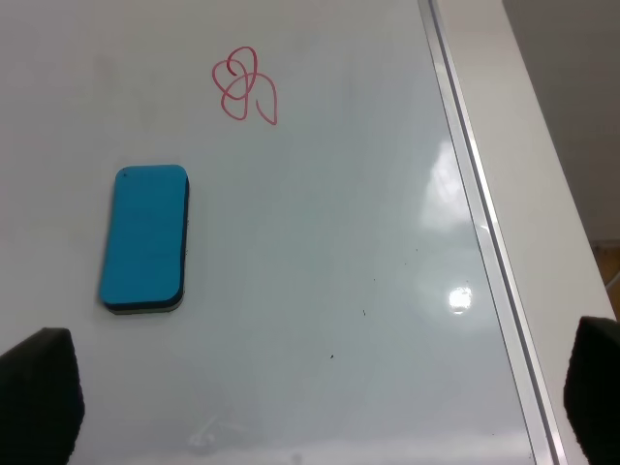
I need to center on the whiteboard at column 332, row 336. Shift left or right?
Right.
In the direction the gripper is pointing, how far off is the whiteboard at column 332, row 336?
Roughly 21.8cm.
